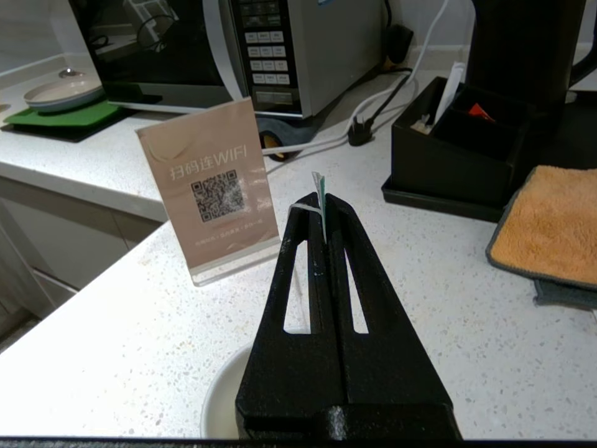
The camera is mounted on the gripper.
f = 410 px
Of the spot at (438,256) and the matte black kettle at (522,50), the one in front from the camera's view is the spot at (438,256).
Looking at the spot at (411,22) and the spot at (457,203), the camera sits closer to the spot at (457,203).
The spot at (168,115) sits 808 millimetres from the camera.
In camera coordinates, the spot at (140,68) has a depth of 727 millimetres.
